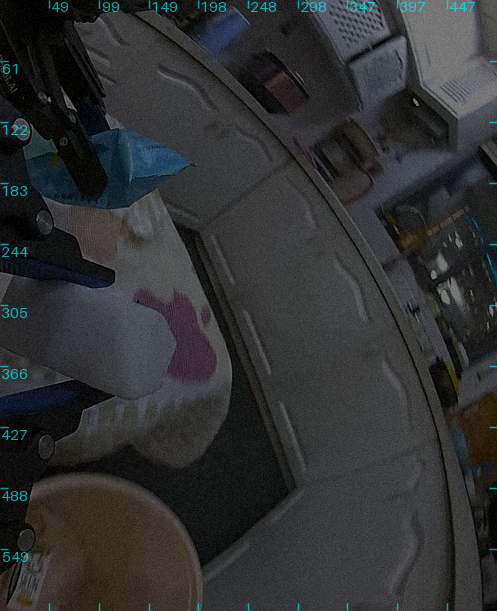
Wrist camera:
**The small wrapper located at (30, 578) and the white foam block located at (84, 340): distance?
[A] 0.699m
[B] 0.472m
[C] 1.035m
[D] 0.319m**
B

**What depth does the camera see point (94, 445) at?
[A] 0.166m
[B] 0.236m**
B

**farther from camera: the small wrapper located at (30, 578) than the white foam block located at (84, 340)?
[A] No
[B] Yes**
B

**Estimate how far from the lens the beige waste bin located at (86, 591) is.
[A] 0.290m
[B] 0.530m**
A

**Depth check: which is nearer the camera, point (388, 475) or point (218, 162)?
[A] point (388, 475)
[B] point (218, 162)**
A

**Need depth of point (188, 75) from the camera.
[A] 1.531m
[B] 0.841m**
B

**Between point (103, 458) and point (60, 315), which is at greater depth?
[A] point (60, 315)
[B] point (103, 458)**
B

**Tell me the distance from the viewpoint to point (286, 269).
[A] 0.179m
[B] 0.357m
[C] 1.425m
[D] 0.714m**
C

